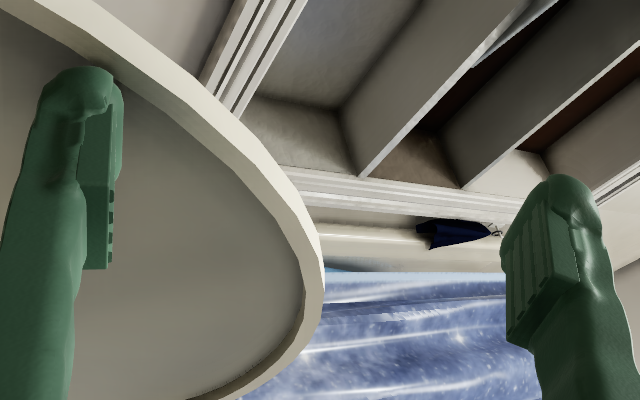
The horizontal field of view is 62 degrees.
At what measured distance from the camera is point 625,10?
0.743m

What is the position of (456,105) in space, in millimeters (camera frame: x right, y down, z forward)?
(253, -175, 982)

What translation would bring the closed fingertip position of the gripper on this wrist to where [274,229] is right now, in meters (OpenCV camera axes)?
(-0.018, 0.018, 0.045)

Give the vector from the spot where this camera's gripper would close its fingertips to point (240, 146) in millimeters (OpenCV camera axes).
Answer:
(-23, -7, 6)

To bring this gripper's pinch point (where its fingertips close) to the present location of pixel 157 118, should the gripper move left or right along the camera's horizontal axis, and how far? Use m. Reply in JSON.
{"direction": "left", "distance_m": 0.045}

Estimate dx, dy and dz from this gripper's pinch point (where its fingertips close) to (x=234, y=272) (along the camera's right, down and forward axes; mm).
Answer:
(-35, 35, 67)

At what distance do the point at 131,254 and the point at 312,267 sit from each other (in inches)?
2.61

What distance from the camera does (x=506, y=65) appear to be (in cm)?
91.1

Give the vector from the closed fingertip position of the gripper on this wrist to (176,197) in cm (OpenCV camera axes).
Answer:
(-4.7, 0.7, 3.1)

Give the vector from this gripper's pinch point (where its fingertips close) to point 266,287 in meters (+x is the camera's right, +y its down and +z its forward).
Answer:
(-0.024, 0.043, 0.076)

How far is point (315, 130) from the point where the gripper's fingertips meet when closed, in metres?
0.735

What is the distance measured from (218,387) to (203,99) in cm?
21.9

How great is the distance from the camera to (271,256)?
0.635 feet

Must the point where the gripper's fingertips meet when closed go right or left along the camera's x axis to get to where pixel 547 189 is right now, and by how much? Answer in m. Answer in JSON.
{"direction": "right", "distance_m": 0.053}

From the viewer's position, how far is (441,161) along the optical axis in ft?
3.267

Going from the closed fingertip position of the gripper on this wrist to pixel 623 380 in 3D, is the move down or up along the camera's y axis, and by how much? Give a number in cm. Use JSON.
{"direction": "down", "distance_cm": 3.7}

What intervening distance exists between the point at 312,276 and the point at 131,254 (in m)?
0.066

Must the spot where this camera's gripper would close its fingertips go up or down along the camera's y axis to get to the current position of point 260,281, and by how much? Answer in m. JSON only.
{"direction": "down", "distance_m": 0.040}

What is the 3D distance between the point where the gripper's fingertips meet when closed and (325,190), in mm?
707

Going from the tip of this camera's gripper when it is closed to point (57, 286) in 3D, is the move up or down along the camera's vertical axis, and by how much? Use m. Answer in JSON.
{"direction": "down", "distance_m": 0.020}
